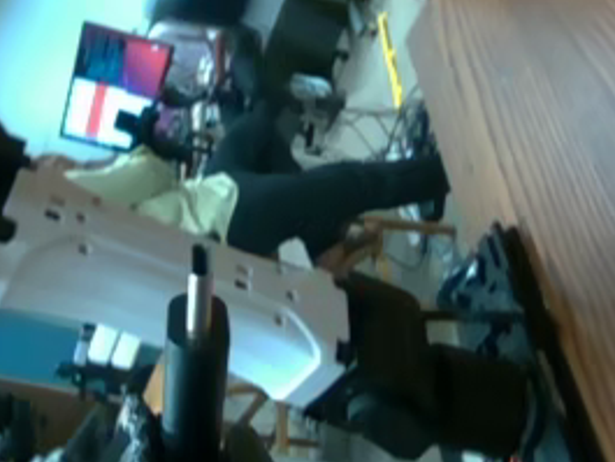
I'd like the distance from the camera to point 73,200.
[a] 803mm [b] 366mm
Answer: [b]
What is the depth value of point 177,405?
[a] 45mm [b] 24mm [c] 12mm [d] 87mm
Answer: [d]
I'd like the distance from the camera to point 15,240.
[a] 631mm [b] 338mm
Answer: [b]
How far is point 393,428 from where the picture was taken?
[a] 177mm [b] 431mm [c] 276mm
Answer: [b]
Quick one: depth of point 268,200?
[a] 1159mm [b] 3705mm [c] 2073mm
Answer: [c]
